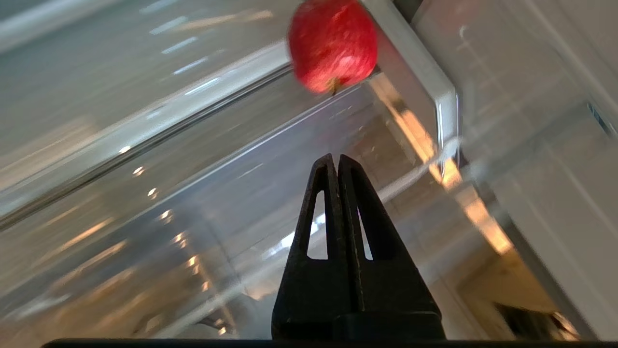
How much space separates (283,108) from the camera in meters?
0.365

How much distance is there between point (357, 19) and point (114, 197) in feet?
0.974

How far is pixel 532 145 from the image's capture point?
0.235 meters

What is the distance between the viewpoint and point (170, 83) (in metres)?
0.306

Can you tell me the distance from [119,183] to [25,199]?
0.260 feet

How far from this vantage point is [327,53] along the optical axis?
242mm

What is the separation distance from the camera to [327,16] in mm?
240

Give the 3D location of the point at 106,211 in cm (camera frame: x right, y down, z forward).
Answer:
(-21.1, 4.1, 32.5)

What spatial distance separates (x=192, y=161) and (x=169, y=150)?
2.8 cm

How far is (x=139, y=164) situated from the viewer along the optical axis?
335 millimetres

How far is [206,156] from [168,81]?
0.087 m

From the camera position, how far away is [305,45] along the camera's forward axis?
24.5 cm

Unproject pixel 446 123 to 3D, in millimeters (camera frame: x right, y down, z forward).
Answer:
(129, -46, 286)

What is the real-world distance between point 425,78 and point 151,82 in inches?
10.06

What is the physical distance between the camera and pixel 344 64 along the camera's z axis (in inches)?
9.81

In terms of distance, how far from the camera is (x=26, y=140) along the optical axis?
27.6 cm

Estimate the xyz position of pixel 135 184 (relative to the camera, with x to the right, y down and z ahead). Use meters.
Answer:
(-0.184, 0.012, 0.332)
